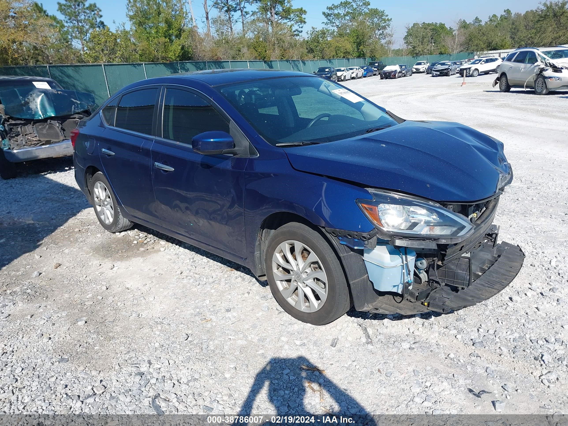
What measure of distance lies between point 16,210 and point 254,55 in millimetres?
39778

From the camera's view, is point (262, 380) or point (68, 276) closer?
point (262, 380)

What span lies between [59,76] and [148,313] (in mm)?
18879

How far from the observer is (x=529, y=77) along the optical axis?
63.0 feet

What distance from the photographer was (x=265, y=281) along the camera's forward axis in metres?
4.25

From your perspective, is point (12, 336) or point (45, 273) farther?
point (45, 273)

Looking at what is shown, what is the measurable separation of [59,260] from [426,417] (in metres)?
4.20

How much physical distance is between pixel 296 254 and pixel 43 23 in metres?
25.4

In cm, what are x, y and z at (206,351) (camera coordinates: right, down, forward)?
(-56, 100, 329)

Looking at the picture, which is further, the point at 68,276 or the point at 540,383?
the point at 68,276

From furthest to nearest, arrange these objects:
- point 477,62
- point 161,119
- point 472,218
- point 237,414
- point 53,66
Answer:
1. point 477,62
2. point 53,66
3. point 161,119
4. point 472,218
5. point 237,414

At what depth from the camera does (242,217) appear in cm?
365

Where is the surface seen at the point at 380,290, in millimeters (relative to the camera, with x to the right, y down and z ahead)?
(643, 513, 3025)

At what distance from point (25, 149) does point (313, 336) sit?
7.80 meters

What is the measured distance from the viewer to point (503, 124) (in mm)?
11930

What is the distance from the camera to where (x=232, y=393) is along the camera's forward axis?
284 centimetres

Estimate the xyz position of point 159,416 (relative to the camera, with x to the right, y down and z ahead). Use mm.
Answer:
(-736, 1206, 2689)

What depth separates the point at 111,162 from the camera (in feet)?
16.4

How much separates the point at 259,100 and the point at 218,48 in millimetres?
40305

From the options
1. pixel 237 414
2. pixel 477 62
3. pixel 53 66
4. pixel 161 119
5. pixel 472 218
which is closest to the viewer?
pixel 237 414

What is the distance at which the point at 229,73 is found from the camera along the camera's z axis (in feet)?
14.6

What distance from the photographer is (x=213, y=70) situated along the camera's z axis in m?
4.80

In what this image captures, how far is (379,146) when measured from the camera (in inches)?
132
